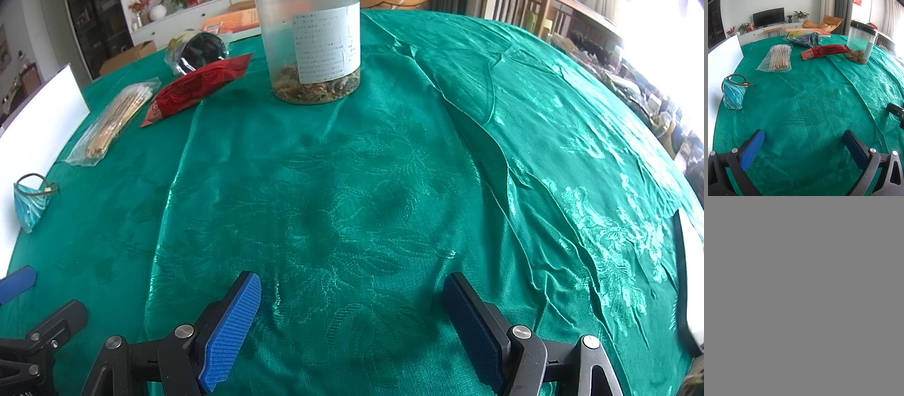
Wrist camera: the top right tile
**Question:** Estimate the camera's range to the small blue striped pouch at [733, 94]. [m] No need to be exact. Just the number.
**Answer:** 0.11

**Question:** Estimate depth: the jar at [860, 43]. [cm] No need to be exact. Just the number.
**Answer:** 19

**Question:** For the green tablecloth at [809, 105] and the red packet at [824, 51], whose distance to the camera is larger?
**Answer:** red packet

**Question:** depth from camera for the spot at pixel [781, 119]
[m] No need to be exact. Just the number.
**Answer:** 0.12

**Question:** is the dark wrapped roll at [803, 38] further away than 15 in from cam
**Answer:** no

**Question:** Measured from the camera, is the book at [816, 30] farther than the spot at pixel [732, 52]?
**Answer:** yes

